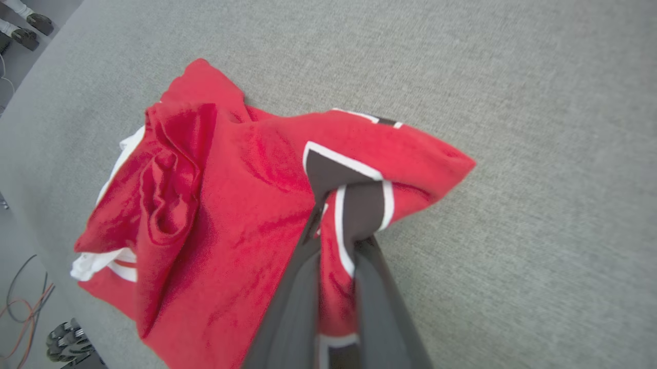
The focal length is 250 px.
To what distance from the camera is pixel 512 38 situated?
0.490 ft

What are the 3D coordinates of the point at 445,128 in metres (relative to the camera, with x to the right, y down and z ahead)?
(0.068, -0.032, 0.143)

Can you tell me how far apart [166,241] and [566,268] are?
0.20 meters

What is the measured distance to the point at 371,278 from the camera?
0.07m

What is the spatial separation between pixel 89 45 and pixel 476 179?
0.45 m

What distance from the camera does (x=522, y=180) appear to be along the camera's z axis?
12.5cm

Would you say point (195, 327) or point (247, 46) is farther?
point (247, 46)

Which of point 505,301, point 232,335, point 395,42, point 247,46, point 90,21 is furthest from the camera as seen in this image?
point 90,21

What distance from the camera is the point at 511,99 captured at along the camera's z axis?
13.8 centimetres

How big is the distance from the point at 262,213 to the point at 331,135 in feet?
0.26

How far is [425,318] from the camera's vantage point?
12.2 cm

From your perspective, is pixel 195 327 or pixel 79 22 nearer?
pixel 195 327

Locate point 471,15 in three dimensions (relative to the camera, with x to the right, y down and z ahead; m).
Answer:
(0.096, -0.112, 0.162)

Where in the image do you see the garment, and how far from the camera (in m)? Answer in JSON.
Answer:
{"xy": [231, 205], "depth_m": 0.152}

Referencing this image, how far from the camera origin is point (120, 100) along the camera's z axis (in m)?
0.24

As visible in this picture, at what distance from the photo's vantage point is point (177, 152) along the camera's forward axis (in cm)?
15.2

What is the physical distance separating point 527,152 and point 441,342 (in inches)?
4.11

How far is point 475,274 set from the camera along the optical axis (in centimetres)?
12.0
